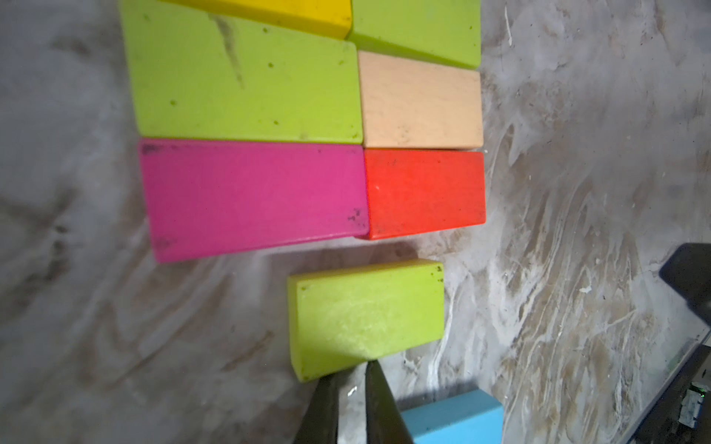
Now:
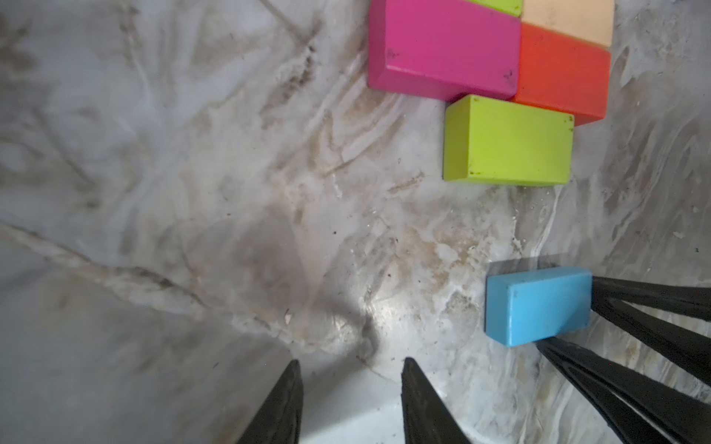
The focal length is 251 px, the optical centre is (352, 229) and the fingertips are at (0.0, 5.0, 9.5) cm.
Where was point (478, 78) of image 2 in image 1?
[313, 230]
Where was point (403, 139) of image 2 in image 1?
[235, 301]
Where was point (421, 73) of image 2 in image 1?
[221, 249]
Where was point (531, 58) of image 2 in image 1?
[384, 186]
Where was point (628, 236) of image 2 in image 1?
[535, 309]
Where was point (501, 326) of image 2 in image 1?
out of view
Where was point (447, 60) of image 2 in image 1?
[261, 223]
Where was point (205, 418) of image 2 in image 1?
out of view
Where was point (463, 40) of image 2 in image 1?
[282, 192]
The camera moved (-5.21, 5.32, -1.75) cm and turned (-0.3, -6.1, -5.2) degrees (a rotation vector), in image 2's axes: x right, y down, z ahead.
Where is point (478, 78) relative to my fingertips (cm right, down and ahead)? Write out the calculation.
Same point in image 1: (313, 230)
Lens distortion: small
With the camera's turn undone = (313, 230) rotated by (0.3, 6.1, 5.2) degrees = (340, 226)
Disparity in y = 226 - 78 = 148 px
Pixels from centre = 226 - 229 = -3 px
Depth = (focal length * move down - pixels from centre * move ahead) / disparity = (251 * 5.32 - (-3) * (-1.75)) / 148 = (1335.32 - 5.25) / 148 = 1330.07 / 148 = 9.0 cm
Right of the camera: about 4.6 cm
Down from the camera: about -5.1 cm
From the fingertips = (right, down, depth) - fingertips = (4.6, -5.1, 9.0) - (0.0, 5.0, 9.5) = (4.6, -10.1, -0.5) cm
Between the fingers? no
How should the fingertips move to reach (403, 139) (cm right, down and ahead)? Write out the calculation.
Same point in image 1: (235, 301)
Lens distortion: small
With the camera's turn undone = (235, 301) rotated by (0.3, 6.1, 5.2) degrees = (261, 287)
Disparity in y = 287 - 139 = 148 px
Pixels from centre = 287 - 229 = 58 px
Depth = (focal length * move down - pixels from centre * move ahead) / disparity = (251 * 5.32 - 58 * (-1.75)) / 148 = (1335.32 - (-101.5)) / 148 = 1436.82 / 148 = 9.7 cm
Right of the camera: about 2.0 cm
Down from the camera: about -3.3 cm
From the fingertips = (right, down, depth) - fingertips = (2.0, -3.3, 9.7) - (0.0, 5.0, 9.5) = (2.0, -8.3, 0.2) cm
Between the fingers? no
